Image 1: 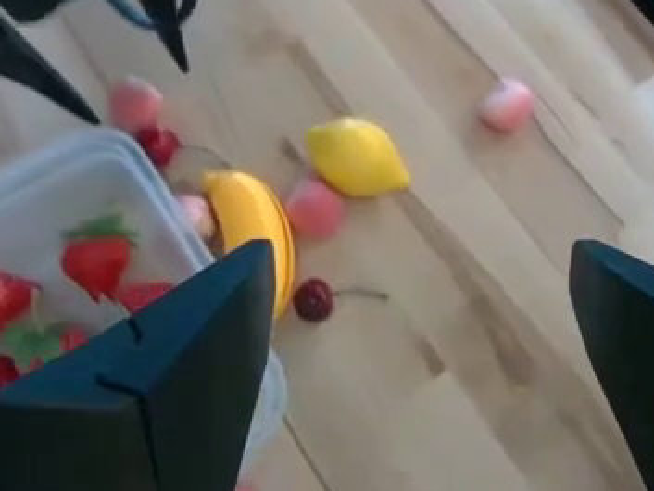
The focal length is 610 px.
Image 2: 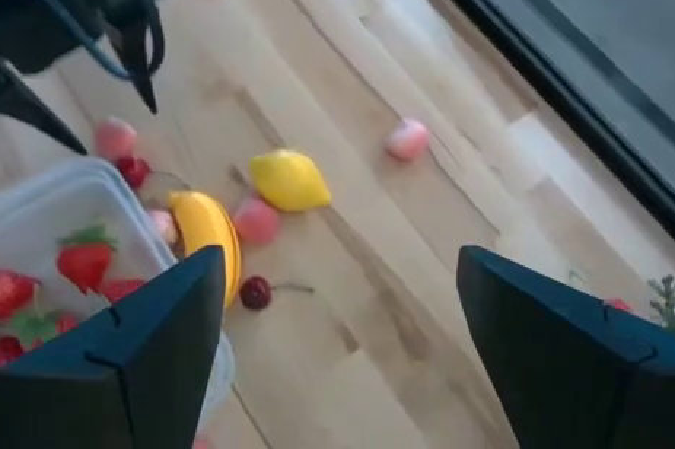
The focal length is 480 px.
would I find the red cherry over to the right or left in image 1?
left

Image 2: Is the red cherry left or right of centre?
left

